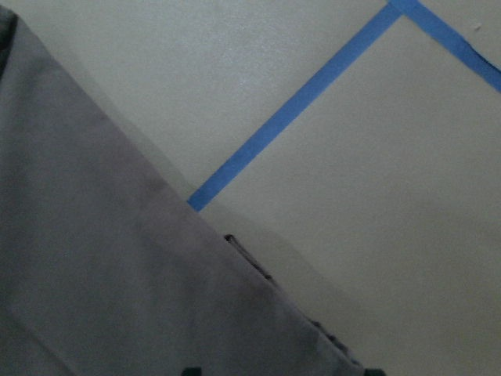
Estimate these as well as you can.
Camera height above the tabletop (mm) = 188
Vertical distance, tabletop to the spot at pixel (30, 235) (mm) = 0
